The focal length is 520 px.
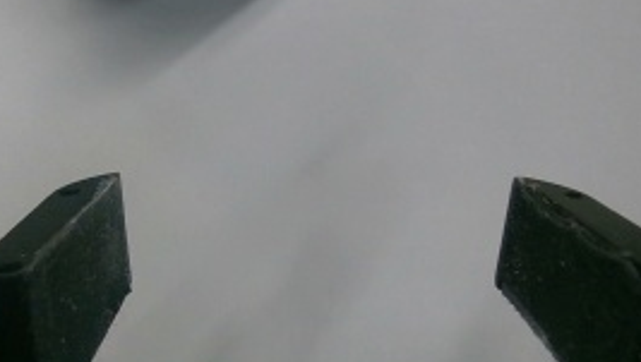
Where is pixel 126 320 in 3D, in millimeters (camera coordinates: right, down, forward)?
(-63, 45, 163)

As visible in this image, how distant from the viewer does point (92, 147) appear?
189mm

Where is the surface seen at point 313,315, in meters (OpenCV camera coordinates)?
(-0.003, 0.045, 0.170)

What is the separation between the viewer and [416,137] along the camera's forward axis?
0.204m

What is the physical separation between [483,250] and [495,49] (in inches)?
3.51

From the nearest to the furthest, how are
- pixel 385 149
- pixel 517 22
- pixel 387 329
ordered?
pixel 387 329, pixel 385 149, pixel 517 22

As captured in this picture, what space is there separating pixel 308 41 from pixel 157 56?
0.062 metres

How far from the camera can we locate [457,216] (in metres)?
0.192

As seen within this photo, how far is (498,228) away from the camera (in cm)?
19.1

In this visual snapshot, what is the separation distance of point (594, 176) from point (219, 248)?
0.467 feet

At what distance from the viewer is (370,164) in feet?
0.646

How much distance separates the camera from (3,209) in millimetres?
175

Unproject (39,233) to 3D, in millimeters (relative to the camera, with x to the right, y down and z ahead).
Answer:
(-44, 8, 78)

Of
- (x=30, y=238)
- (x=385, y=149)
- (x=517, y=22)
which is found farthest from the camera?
(x=517, y=22)

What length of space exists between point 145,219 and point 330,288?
0.226 ft

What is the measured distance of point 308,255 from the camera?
179 mm

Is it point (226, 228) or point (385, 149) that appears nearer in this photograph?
point (226, 228)

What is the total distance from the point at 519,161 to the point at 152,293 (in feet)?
0.468

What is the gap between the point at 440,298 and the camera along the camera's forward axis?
0.177 meters

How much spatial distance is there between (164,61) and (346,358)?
134 mm

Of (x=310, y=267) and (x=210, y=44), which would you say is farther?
(x=210, y=44)

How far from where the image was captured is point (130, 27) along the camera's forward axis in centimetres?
21.5

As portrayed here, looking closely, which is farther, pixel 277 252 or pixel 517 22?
pixel 517 22
